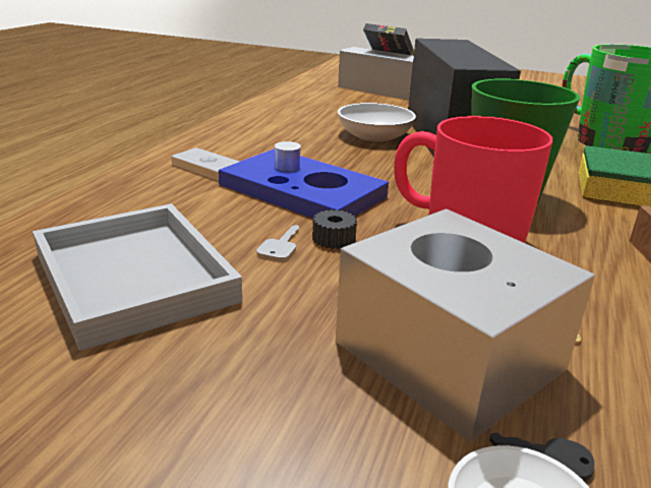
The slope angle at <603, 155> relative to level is 0°.
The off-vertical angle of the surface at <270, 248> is 89°.
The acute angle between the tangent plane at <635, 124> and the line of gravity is 5°.
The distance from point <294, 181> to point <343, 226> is 93 mm.
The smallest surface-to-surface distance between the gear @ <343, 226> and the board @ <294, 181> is 5 mm.
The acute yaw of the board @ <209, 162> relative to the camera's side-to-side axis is 36°.
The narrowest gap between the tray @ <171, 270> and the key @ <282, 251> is 34 mm.
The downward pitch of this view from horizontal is 28°.
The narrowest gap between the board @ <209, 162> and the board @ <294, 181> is 5 mm.
